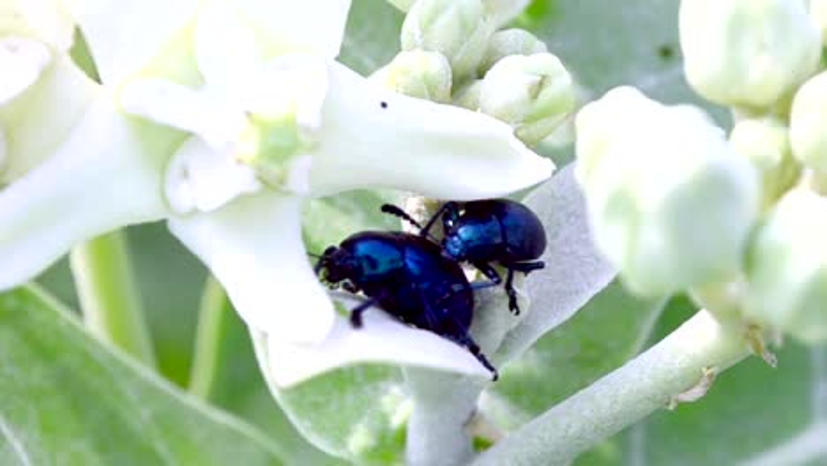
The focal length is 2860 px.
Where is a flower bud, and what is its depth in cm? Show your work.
Position in the image: (663, 191)
Edges: (605, 96), (718, 279)
Span in the image = sqrt((718 - 605)^2 + (279 - 96)^2) = 215 px
True span ≈ 1.5 cm
Depth = focal length * true span / span in the image = 2860 * 1.5 / 215 = 20.0 cm
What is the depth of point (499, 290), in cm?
23.6
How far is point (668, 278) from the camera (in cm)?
19.9
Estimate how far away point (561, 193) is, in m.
0.244
